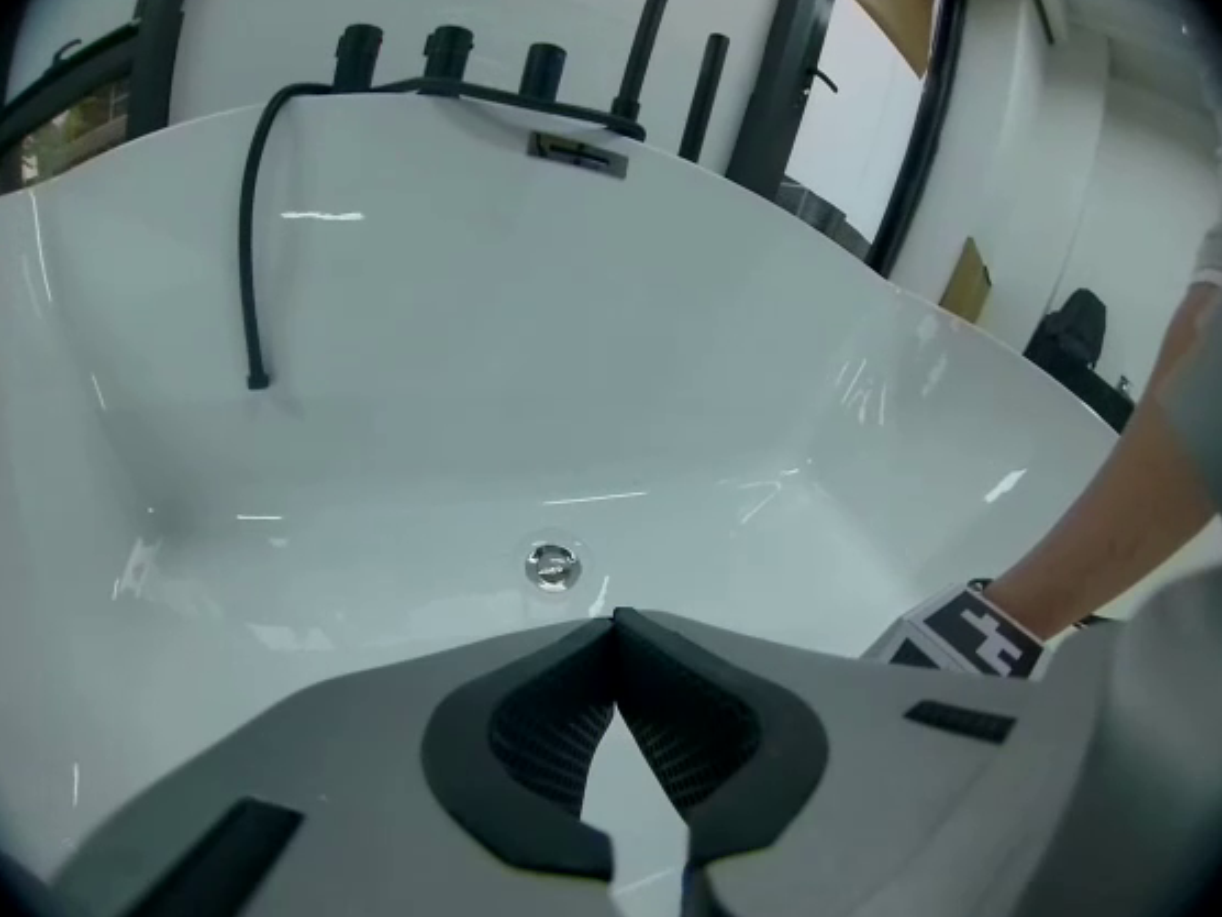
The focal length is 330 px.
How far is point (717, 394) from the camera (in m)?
0.458
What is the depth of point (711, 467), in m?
0.526
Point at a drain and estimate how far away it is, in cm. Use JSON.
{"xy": [548, 566], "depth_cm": 36.9}
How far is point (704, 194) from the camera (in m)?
0.312
